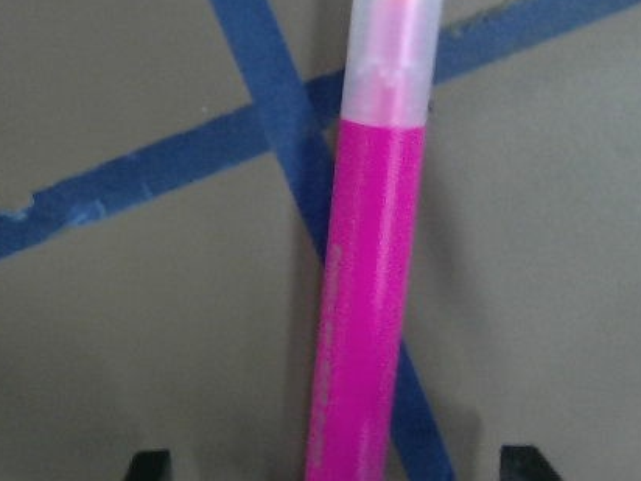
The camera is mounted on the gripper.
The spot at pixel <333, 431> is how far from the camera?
5.9 inches
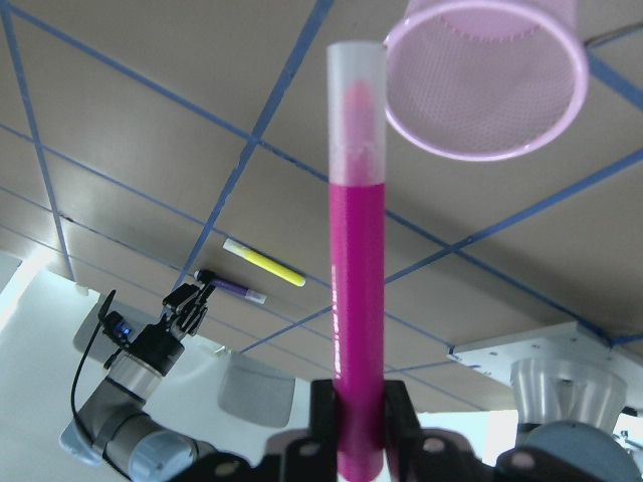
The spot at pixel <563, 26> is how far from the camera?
6.9 inches
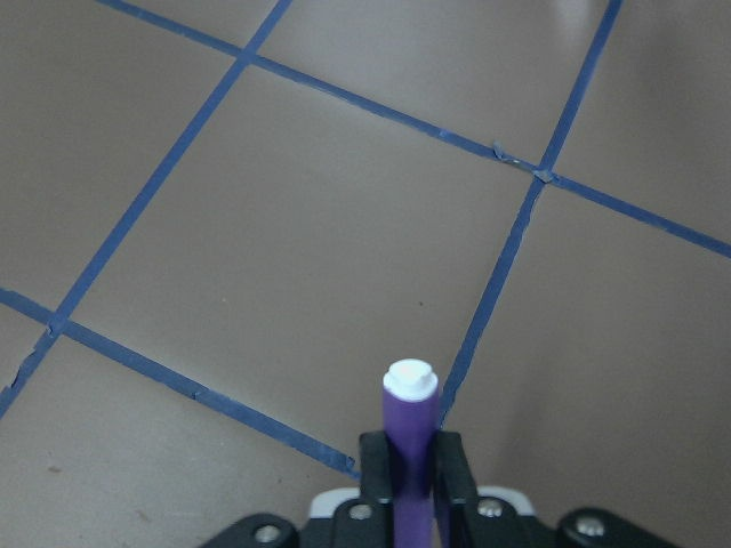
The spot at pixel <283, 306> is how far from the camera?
13.6 inches
